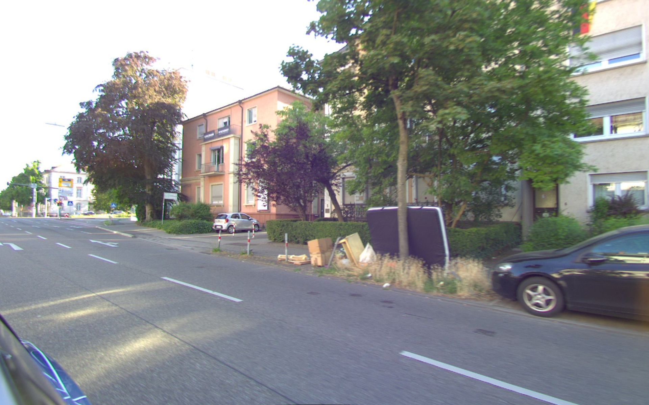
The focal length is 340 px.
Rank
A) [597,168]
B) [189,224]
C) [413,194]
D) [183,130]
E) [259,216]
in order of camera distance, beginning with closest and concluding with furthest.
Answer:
[597,168] < [413,194] < [189,224] < [259,216] < [183,130]

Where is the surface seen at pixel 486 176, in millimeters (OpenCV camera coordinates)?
(4725, -702, 9554)

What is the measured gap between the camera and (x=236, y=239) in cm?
2043

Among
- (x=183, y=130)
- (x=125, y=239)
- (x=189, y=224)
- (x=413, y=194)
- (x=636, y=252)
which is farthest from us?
(x=183, y=130)

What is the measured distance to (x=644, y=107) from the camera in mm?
12683

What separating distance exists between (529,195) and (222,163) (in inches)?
1030

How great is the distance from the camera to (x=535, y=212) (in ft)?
50.9

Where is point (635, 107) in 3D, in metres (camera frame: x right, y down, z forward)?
(12.04, -3.47, 12.83)

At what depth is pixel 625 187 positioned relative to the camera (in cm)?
1316

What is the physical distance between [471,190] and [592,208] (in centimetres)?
714

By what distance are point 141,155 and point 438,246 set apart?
31.0 m

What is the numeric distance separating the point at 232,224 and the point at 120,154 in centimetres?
1303

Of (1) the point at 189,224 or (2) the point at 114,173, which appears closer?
(1) the point at 189,224

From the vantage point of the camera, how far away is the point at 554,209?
15.0 m

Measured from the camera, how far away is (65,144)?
1276 inches

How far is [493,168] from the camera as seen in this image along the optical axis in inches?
412

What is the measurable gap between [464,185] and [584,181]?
7273 mm

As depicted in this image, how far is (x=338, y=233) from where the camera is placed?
43.2ft

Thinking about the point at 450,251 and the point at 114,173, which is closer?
the point at 450,251

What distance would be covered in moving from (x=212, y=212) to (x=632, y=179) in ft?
96.8

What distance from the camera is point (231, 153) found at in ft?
99.8

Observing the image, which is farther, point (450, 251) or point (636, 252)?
point (450, 251)

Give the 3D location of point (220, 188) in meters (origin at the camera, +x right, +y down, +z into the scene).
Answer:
(-9.32, -1.15, 31.76)
